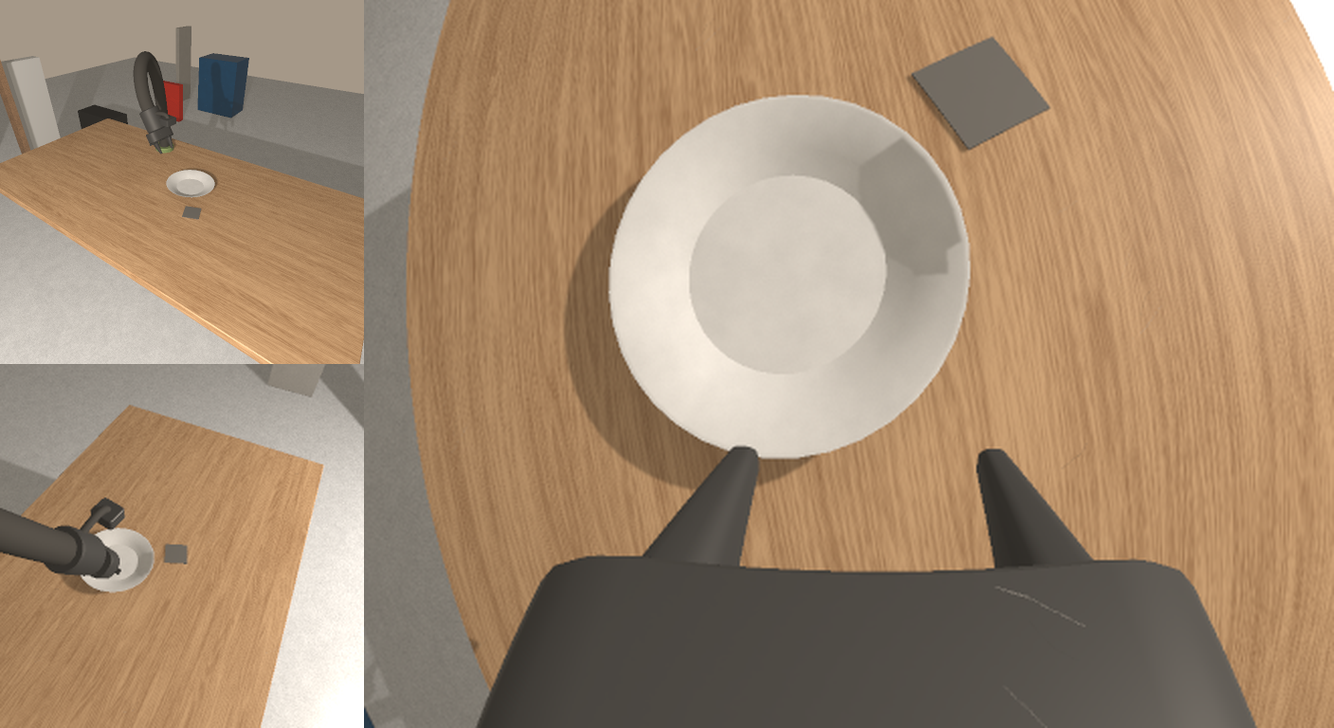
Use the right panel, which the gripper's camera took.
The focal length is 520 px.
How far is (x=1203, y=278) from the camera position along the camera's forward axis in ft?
0.816

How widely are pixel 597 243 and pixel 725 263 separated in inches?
3.51

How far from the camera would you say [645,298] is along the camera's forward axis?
0.869 ft

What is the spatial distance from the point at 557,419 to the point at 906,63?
11.83 inches

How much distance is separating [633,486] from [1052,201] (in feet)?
0.942

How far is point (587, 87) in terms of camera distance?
0.948 feet

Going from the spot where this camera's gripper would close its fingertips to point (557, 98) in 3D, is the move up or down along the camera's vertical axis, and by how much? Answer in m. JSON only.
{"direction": "up", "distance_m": 0.207}

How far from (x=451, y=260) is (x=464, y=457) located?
0.143 m

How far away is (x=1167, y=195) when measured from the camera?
251 millimetres

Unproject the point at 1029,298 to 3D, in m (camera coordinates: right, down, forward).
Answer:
(0.095, -0.035, 0.259)

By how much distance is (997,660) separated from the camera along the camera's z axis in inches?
1.66

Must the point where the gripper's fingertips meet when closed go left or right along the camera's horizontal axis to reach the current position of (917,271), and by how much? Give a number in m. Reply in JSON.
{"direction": "right", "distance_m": 0.031}

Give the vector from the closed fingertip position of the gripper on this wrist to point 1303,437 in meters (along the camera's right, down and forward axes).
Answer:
(0.287, 0.027, 0.129)

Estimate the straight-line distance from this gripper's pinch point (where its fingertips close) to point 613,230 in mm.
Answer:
249

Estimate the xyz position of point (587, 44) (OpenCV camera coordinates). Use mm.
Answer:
(-193, -229, 291)

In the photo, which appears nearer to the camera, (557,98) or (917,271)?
(917,271)

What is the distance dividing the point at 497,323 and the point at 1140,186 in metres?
0.412

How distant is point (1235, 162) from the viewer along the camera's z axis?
246mm

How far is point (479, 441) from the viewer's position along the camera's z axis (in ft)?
0.957

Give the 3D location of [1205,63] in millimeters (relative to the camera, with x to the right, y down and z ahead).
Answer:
(238, -205, 248)

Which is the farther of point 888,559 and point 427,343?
point 427,343

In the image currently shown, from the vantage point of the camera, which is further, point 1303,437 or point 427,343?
point 427,343

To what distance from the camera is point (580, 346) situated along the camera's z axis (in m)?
0.284

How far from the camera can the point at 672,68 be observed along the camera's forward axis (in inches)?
11.12

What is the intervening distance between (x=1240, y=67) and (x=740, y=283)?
1.213 ft
